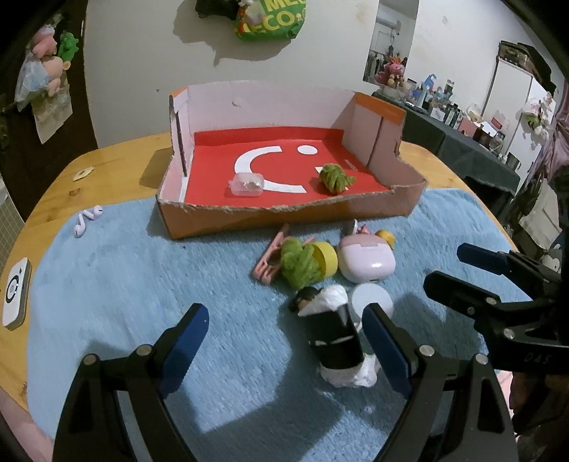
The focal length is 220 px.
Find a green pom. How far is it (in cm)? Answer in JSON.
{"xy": [334, 178], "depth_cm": 23.3}
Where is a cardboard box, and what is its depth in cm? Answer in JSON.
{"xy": [285, 212], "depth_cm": 17.5}
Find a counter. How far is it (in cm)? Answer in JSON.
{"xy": [116, 152], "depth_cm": 32.6}
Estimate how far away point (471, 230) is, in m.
0.252
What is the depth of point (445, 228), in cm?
24.3
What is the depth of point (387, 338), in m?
0.080
